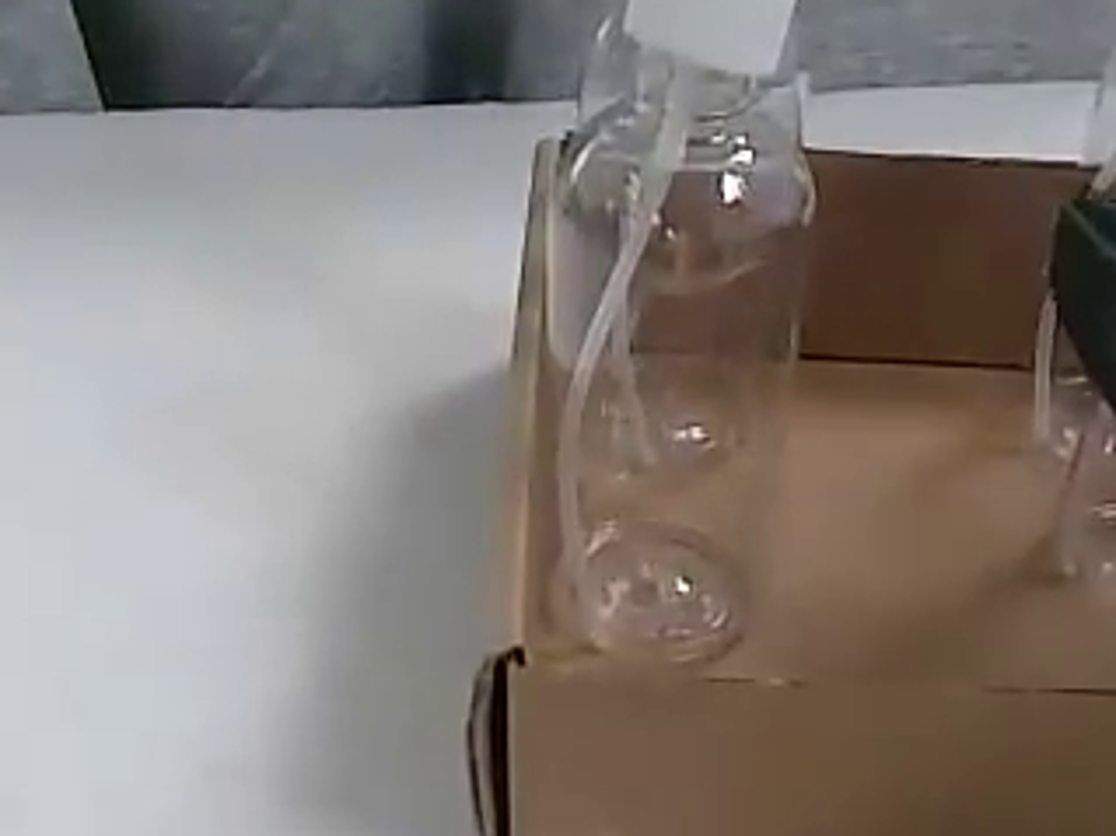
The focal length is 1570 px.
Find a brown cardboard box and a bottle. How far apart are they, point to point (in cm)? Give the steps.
Brown cardboard box: at (942, 729), depth ~ 25.1 cm
Bottle: at (683, 187), depth ~ 26.4 cm
Difference across the image ~ 9.8 cm
Depth difference = 26.4 - 25.1 = 1.3 cm
Straight-line distance = sqrt(difference across the image**2 + depth difference**2) = sqrt(9.8**2 + 1.3**2) = 9.9 cm
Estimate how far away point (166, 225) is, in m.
0.47
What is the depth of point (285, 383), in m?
0.41
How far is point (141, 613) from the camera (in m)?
0.34
